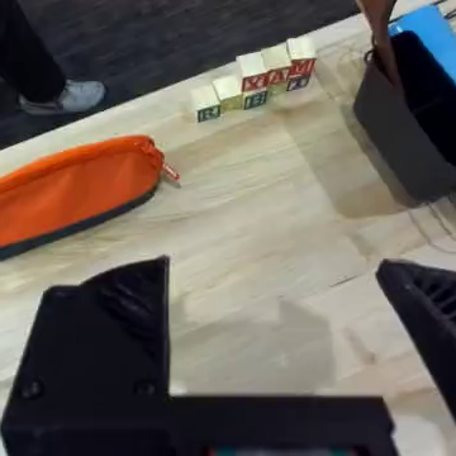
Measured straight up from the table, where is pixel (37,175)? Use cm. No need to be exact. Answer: 9
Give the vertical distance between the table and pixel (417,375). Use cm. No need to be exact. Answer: 0
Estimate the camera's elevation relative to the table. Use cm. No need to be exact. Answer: 51
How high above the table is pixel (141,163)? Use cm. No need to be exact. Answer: 7
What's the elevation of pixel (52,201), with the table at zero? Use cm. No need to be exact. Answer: 6
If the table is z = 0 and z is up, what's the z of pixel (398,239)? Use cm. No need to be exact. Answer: 0
